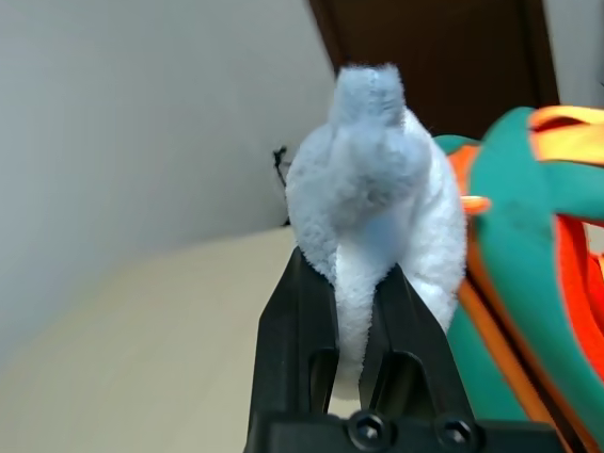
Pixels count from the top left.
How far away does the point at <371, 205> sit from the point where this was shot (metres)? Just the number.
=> 0.093
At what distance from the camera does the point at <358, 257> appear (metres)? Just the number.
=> 0.099
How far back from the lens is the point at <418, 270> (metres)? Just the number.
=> 0.108
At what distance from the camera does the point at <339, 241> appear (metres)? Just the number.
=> 0.100
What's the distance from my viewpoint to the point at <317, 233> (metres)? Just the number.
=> 0.101
